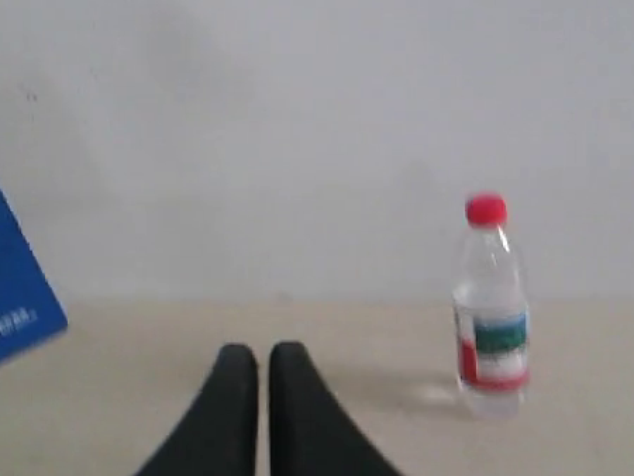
distance camera the surface at (23, 190)
A rough figure will do. Reply in plain English. -> The surface at (23, 190) sits about 93 cm away.
distance camera the surface at (592, 265)
A rough figure will do. Reply in plain English. -> The surface at (592, 265) sits about 82 cm away.
distance camera the surface at (102, 292)
A rough figure will do. Reply in plain English. -> The surface at (102, 292) sits about 99 cm away.
distance camera the surface at (296, 109)
A rough figure will do. Reply in plain English. -> The surface at (296, 109) sits about 79 cm away.
